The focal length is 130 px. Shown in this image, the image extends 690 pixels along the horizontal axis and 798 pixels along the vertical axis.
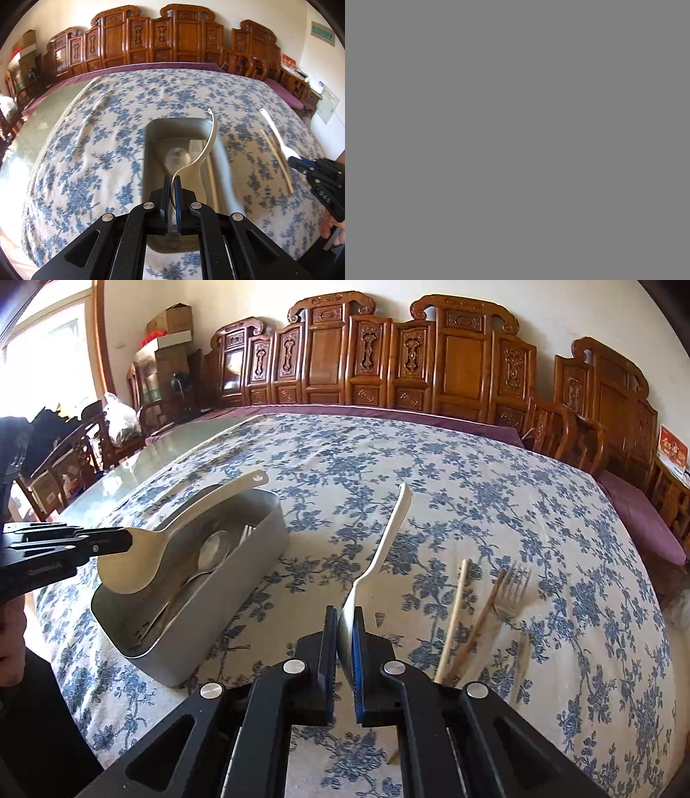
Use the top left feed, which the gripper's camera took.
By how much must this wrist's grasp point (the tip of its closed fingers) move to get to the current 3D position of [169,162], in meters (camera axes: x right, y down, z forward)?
(-0.005, -0.008, 0.093)

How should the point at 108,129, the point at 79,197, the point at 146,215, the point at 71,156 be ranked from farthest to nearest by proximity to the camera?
1. the point at 108,129
2. the point at 71,156
3. the point at 79,197
4. the point at 146,215

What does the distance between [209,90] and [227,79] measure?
0.642 feet

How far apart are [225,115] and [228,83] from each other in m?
0.277

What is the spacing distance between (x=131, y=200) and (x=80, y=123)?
0.274 m

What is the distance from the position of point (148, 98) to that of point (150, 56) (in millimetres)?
959

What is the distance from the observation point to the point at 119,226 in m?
0.063

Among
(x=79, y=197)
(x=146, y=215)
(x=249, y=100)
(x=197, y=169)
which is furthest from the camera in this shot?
(x=249, y=100)

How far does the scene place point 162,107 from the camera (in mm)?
352

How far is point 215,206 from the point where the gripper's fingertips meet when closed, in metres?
0.108

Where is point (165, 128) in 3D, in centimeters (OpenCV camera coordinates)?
(-1.3, -3.3, 25.2)

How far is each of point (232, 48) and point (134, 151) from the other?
55.64 inches

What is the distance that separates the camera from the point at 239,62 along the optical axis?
735 millimetres

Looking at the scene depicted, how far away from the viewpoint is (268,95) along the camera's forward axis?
48.2 centimetres

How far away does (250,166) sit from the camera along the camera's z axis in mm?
238

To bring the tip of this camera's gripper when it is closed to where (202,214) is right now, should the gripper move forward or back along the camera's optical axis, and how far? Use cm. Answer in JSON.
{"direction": "back", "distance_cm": 6.3}

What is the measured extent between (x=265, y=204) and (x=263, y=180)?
0.166 ft

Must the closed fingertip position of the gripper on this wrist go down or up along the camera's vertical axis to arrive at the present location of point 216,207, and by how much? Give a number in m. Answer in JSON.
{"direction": "down", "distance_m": 0.062}

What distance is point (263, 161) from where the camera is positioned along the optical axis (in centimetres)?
24.5

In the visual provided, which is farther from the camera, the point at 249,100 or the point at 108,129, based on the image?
the point at 249,100

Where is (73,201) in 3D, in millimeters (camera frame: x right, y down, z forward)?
(-179, 99, 178)

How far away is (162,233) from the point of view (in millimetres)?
63

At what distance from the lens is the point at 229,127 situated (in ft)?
1.021

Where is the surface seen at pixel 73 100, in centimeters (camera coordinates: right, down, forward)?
(-39.9, -18.6, 40.1)

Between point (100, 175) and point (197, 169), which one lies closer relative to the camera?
point (197, 169)

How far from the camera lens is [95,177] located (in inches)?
8.41
